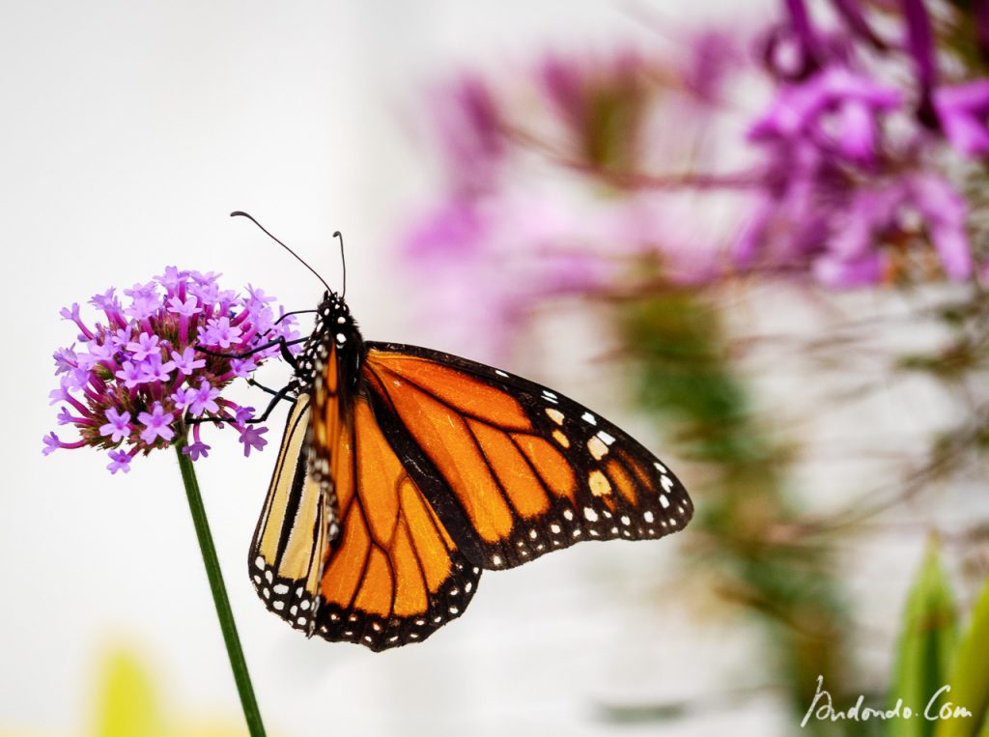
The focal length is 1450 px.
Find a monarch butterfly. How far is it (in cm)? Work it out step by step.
Pixel: (431, 486)
Edge pixels: (265, 501), (664, 466)
Size in pixels = sqrt((664 - 265)**2 + (501 - 466)**2) = 401 px
Real size ~ 5.6 cm
Depth = focal length * real size / size in pixels = 1450 * 5.6 / 401 = 20.2 cm
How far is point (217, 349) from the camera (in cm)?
15.7
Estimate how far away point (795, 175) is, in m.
0.207
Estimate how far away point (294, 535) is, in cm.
18.8
